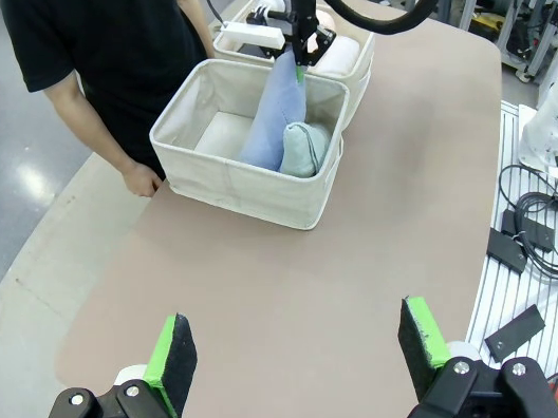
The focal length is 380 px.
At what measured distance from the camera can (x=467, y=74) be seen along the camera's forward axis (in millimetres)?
835

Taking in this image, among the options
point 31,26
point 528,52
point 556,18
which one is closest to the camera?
point 31,26

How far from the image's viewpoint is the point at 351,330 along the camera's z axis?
0.555 meters

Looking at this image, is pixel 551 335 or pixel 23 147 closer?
pixel 551 335

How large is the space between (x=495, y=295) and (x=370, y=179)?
14.89 inches

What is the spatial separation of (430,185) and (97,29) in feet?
2.255

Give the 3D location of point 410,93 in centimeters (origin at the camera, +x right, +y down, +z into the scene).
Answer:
(29.6, -25.6, 79.7)

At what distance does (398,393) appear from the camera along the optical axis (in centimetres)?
50.4

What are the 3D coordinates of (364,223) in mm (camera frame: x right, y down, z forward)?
(145, 24, 644)

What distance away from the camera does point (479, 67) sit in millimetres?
854

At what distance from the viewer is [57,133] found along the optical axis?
1964mm

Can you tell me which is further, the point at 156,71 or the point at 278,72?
the point at 156,71

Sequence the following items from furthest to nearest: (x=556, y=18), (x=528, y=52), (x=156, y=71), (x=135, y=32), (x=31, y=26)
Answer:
1. (x=528, y=52)
2. (x=556, y=18)
3. (x=156, y=71)
4. (x=135, y=32)
5. (x=31, y=26)

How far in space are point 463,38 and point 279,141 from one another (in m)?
0.710

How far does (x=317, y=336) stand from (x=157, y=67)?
61.3 centimetres

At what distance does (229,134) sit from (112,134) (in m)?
0.301

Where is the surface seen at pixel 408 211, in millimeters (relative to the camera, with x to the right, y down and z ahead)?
(229, 5, 652)

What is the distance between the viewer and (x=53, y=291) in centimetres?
147.6

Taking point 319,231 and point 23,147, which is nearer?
point 319,231

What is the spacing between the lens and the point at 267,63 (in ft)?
2.149

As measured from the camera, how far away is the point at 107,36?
0.627m

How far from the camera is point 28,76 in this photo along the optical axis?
58.9cm

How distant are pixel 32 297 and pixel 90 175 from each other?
68.2cm
